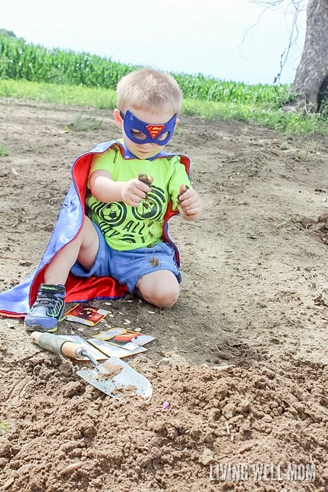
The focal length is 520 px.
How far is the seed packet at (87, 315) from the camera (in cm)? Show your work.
Edge pixels: (64, 318), (110, 312)
True size ≈ 21.5 cm
Apparent size = √((110 − 64)² + (318 − 312)²) = 46 px
Depth = focal length × true size / apparent size = 520 × 21.5 / 46 = 243.0 cm
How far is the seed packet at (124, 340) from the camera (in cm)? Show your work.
Edge pixels: (93, 337), (154, 339)
True size ≈ 26.5 cm
Apparent size = √((154 − 93)² + (339 − 337)²) = 61 px
Depth = focal length × true size / apparent size = 520 × 26.5 / 61 = 225.9 cm
